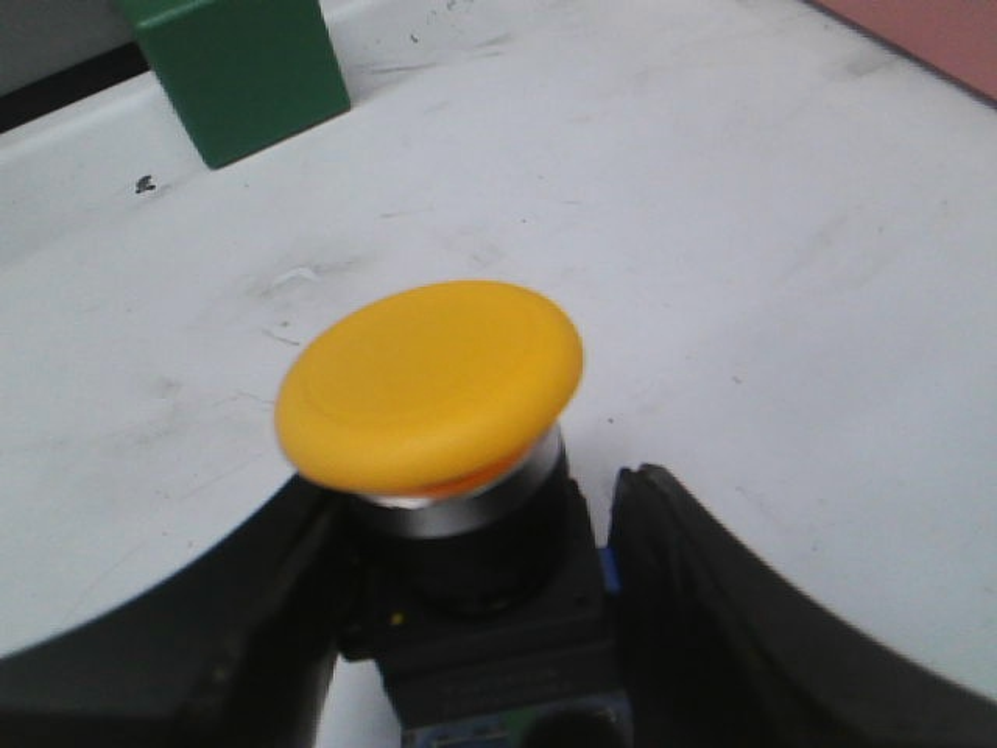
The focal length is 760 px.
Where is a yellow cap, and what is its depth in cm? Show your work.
Position in the image: (424, 393)
Opposite edges: (281, 388), (574, 388)
Size in the image = 574 − 281 = 293 px
Real size ≈ 4.0 cm
Depth = focal length × real size / size in the image = 760 × 4.0 / 293 = 10.4 cm
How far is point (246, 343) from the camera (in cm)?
19.4
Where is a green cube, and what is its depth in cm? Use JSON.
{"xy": [246, 69], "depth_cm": 21.9}
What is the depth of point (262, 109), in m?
0.23
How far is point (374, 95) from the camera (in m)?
0.25
